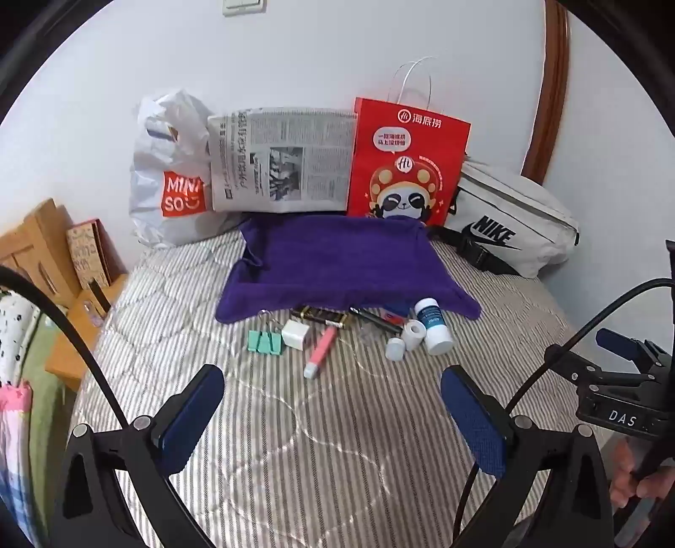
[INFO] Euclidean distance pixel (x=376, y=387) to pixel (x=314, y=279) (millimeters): 194
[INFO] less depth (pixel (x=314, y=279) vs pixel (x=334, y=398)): pixel (x=334, y=398)
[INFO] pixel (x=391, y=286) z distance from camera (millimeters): 355
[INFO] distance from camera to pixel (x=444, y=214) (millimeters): 522
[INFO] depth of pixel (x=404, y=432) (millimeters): 241
